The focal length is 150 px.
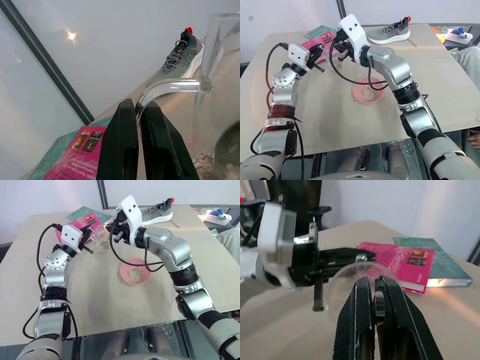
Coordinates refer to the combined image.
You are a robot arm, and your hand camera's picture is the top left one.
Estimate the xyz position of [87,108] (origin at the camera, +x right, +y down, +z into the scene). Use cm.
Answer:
(-16.6, 9.5, 75.0)

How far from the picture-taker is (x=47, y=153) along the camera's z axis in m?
0.433

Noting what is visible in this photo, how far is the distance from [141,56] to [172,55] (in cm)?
36.7

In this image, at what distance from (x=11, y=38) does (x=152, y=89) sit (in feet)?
2.463

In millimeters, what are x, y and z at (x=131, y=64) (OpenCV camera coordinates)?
(59, -133, 816)

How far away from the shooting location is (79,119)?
746 mm

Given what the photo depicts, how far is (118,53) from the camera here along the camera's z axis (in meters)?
0.785

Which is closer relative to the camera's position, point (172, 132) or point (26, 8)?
point (172, 132)

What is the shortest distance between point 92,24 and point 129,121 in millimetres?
745

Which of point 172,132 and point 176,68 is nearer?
point 172,132

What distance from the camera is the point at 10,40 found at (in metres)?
0.622

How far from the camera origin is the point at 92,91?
75.4 cm

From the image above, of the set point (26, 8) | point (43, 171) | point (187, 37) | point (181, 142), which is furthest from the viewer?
point (26, 8)

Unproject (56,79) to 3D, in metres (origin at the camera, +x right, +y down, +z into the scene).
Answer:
(-0.301, -0.046, 0.697)

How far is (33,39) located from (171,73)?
1.938 ft

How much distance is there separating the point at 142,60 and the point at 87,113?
1.357 feet

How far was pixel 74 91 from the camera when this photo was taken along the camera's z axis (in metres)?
0.725

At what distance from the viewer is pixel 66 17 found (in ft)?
2.236

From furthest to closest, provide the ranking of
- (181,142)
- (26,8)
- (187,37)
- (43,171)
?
(26,8)
(187,37)
(43,171)
(181,142)

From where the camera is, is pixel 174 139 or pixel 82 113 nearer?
pixel 174 139

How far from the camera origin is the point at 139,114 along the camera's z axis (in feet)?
0.268

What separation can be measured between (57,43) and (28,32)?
121mm

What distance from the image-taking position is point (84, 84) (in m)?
0.739
